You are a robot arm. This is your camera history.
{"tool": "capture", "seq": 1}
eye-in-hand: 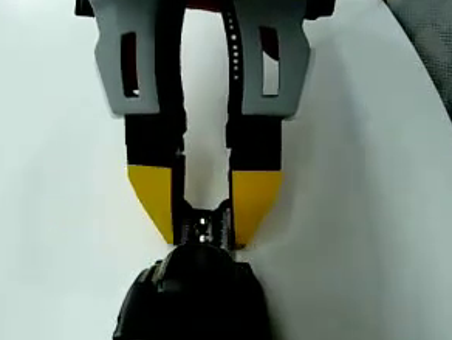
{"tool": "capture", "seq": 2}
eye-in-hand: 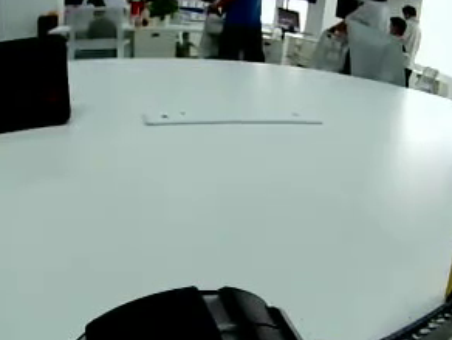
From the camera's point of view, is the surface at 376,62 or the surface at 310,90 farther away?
The surface at 376,62
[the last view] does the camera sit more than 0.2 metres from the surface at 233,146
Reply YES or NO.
YES
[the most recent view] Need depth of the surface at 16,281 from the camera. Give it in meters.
0.171 metres
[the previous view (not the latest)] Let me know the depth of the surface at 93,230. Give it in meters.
0.171 metres
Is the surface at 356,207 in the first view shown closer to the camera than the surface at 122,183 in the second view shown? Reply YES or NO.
YES
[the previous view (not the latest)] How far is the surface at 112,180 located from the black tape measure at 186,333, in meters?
0.129 metres
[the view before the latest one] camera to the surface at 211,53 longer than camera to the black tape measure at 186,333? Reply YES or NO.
YES
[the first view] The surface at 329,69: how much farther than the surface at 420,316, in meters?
0.088 metres
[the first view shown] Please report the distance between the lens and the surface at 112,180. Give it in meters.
0.186 metres
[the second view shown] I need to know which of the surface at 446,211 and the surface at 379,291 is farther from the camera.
The surface at 446,211
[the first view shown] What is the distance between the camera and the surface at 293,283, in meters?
0.158 metres
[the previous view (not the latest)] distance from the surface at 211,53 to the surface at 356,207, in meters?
0.152 metres
